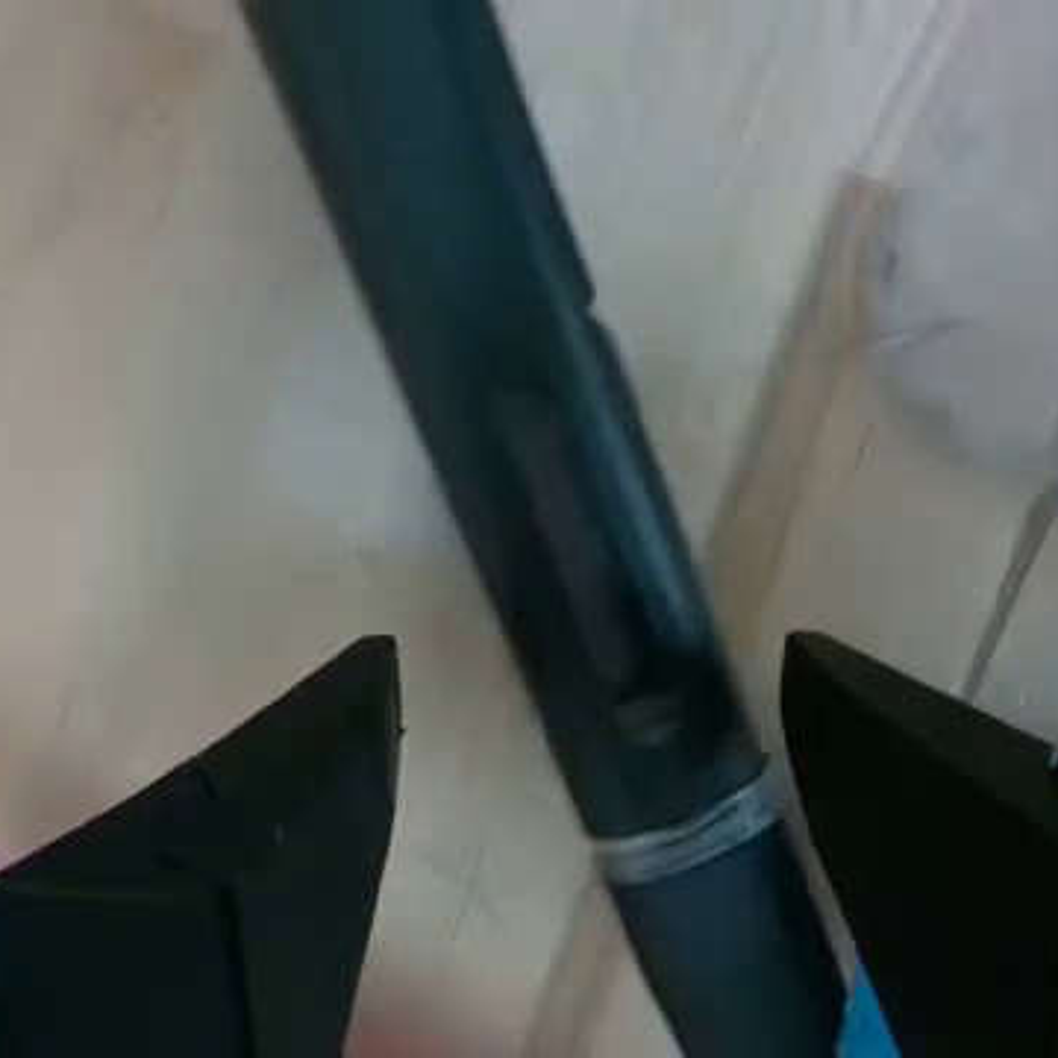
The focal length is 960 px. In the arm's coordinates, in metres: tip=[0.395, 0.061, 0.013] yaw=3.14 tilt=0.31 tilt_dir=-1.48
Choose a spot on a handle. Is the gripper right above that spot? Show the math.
Handle: at (527, 559)
Spot straight below the gripper: (605, 662)
Error right in the image ≈ -0.010 m
Error up in the image ≈ 0.013 m
Image right, in the arm's axes = (cos(yaw), sin(yaw)) = (cos(3.14), sin(3.14)) = (-1.000, 0.002)
Image up, in the arm's axes = (-sin(yaw), cos(yaw)) = (-0.002, -1.000)
Move = error right × image right + error up × image up = -0.010 × (-1.000, 0.002) + 0.013 × (-0.002, -1.000) = (0.010, -0.013) m
Goal = tip + move = (0.395, 0.061) + (0.010, -0.013) = (0.405, 0.048) m
Length of the move = √(0.010² + (-0.013)²) = 0.016 m
Lined up (within 0.02 m)? 0.016 < 0.02, so yes
